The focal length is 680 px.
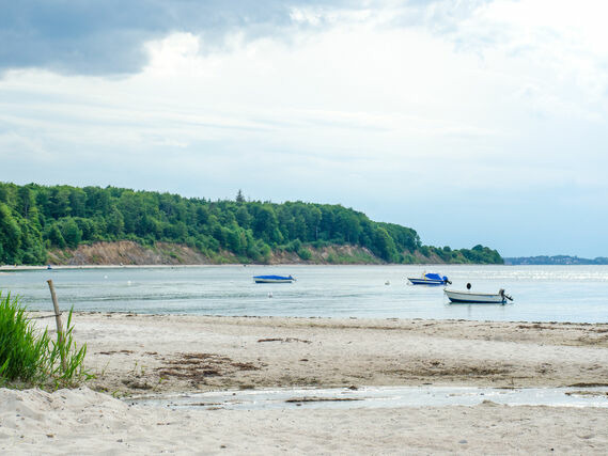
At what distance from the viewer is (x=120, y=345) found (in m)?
21.3

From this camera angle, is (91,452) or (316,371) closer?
(91,452)

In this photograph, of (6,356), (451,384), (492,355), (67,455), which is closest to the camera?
(67,455)

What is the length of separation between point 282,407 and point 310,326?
19.0 metres

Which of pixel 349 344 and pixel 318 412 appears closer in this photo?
pixel 318 412

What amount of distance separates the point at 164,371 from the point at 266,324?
51.4 ft

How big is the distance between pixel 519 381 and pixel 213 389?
739 centimetres

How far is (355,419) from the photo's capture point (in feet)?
38.2

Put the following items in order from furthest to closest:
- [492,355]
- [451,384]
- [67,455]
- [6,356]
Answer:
[492,355] > [451,384] > [6,356] > [67,455]

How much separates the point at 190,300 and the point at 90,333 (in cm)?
3554

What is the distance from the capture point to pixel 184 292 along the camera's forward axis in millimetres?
74915

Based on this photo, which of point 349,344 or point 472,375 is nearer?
point 472,375

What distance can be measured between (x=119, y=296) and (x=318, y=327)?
127ft

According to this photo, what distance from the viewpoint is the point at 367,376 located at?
17272 mm

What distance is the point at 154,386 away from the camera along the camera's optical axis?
15.2 meters

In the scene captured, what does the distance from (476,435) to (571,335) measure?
19.0 metres

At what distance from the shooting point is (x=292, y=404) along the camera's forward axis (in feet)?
43.7

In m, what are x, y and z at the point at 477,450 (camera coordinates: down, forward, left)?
(3.08, 9.35, -2.40)

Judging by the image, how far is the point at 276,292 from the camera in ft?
254

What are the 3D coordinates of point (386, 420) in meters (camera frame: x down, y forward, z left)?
(3.28, 11.52, -1.40)

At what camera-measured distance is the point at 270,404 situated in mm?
13332

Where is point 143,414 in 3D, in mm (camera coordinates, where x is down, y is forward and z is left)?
(3073, 11170, 2631)

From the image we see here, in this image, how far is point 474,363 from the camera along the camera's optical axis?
765 inches
